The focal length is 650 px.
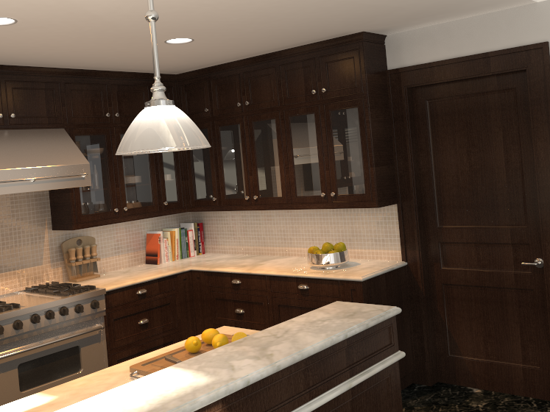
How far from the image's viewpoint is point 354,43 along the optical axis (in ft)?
15.1

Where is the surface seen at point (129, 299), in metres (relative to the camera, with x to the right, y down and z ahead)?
(-1.12, 0.71, 5.02)

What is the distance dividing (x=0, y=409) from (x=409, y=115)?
334 cm

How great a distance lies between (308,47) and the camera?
191 inches

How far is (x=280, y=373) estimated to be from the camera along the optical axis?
2.17 metres

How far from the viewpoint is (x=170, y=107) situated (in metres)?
2.11

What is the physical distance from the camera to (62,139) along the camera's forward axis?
482 cm

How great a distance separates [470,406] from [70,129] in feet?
11.5

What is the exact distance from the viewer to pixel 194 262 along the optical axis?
5.73m

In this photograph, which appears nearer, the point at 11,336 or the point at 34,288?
the point at 11,336

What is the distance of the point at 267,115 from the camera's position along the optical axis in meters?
5.19

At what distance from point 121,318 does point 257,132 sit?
1796mm

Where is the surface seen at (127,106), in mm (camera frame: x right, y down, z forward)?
(-1246, -840, 5404)

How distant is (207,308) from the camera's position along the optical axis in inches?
214

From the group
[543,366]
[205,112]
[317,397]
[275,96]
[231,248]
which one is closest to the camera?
[317,397]

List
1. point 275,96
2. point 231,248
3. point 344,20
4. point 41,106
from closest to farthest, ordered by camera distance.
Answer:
point 344,20
point 41,106
point 275,96
point 231,248

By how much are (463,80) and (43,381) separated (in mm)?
3549

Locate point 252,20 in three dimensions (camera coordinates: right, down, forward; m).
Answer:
(-0.14, -1.12, 3.85)

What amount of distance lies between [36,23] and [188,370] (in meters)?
2.23

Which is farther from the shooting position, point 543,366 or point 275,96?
point 275,96

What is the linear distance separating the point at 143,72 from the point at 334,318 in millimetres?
3557

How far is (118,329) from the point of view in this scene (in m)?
4.95
